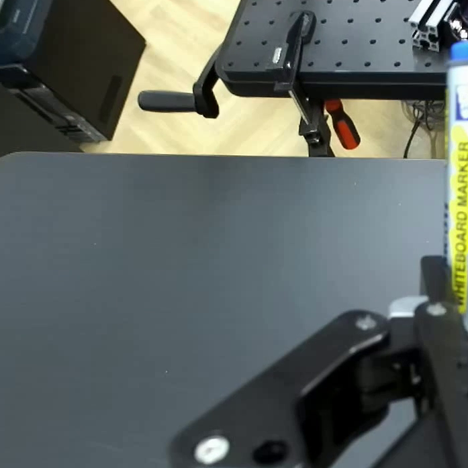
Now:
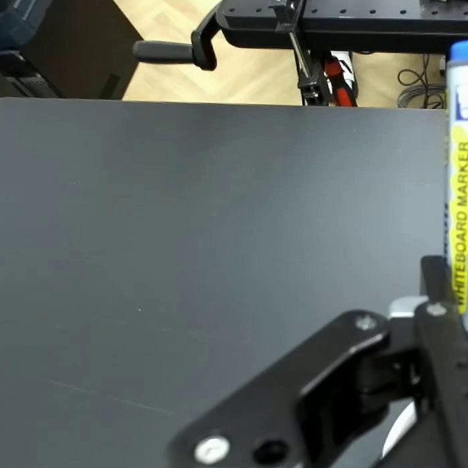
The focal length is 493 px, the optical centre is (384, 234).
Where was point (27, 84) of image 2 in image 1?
[32, 95]
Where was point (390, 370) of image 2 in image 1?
on the gripper
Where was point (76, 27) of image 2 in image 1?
[76, 34]
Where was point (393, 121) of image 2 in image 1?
[391, 172]
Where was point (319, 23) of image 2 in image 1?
[316, 76]
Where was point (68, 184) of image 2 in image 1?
[87, 242]
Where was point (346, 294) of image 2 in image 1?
hidden
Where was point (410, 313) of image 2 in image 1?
on the gripper
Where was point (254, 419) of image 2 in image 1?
on the gripper
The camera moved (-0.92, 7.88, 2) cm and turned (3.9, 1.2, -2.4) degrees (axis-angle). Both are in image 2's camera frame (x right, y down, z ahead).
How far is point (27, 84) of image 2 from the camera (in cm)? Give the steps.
Match in image 1: (32, 95)
Lens distortion: small
Corrected for the turn = (32, 95) rotated by (-3.9, -1.2, 2.4) degrees = (28, 114)
Parallax in y = 114 − 84 = 30 px
Pixels from centre = 114 − 234 = -120 px
Depth = (focal length × move down − pixels from centre × move ahead) ÷ parallax = (493 × 7.88 − (-120) × 2) ÷ 30 = (3884.84 − (-240)) ÷ 30 = 4124.84 ÷ 30 = 137.5 cm
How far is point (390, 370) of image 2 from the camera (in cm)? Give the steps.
Match in image 1: it moves with the camera, so can't triangulate
Estimated depth ≈ 12.0 cm
